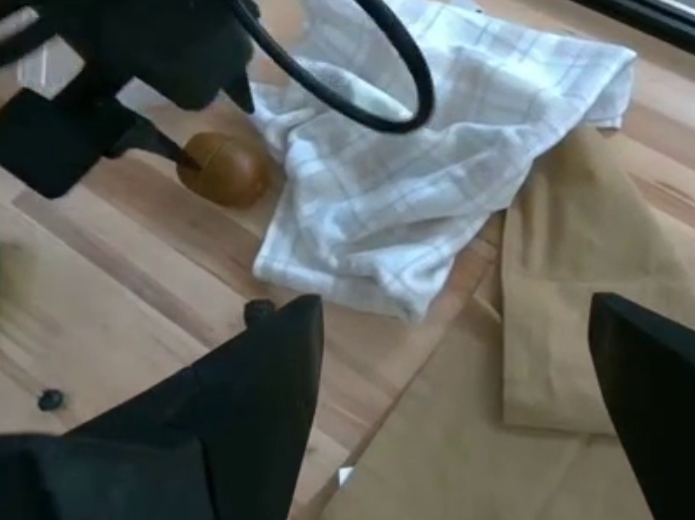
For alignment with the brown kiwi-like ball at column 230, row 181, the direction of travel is left.
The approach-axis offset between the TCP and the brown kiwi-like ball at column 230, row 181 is 30.2 cm.
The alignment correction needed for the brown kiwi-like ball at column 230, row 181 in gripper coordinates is 14.3 cm left and 6.4 cm down.
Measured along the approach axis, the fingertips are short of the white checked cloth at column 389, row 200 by 28.5 cm.
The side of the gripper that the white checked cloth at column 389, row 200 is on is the left.
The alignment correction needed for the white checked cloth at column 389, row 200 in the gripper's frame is 2.6 cm left and 7.3 cm down.
